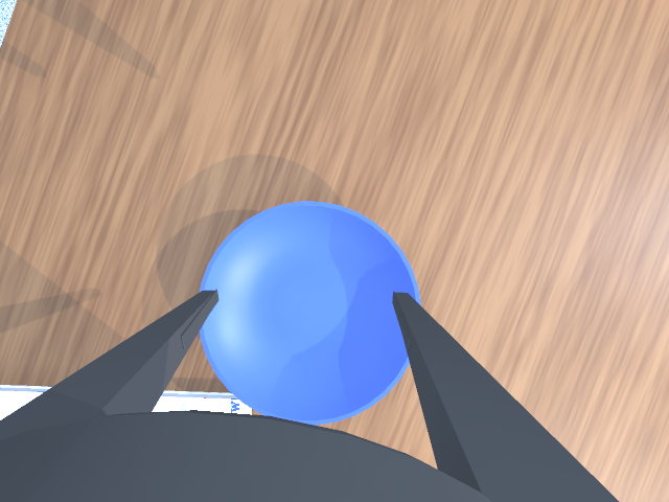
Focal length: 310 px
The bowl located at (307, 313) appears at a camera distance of 24.0 centimetres.
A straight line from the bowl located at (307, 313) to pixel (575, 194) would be 22.8 centimetres long.
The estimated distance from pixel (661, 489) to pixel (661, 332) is 12.4 centimetres.
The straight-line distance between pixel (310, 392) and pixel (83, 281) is 20.2 centimetres.
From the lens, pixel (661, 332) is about 23.9 centimetres away.
